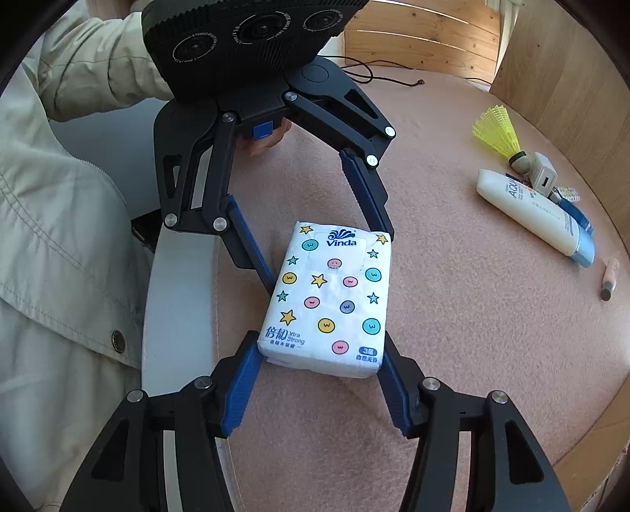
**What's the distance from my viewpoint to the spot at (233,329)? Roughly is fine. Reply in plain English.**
Roughly 0.13m from the viewpoint.

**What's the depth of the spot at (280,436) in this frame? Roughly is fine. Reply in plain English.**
Depth: 0.10m.

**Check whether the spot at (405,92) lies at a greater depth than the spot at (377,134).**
Yep

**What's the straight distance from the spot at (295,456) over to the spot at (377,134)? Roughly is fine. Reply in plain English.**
0.19m

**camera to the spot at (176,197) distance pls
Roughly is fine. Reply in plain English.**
0.11m, roughly.

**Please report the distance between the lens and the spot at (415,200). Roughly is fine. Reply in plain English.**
Close to 0.17m.

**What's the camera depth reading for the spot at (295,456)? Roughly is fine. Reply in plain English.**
Around 0.10m.

